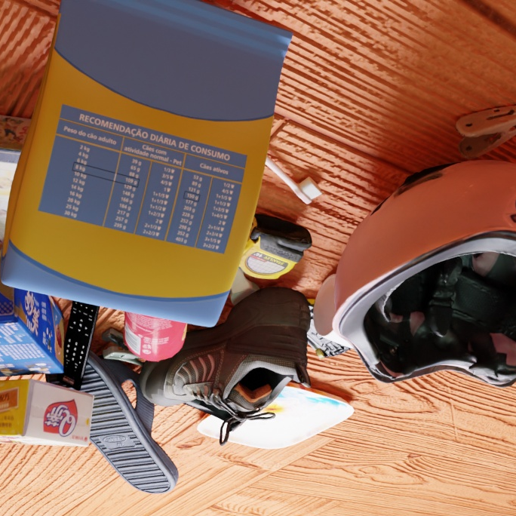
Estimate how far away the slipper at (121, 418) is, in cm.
87.8
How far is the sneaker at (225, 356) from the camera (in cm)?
75.8
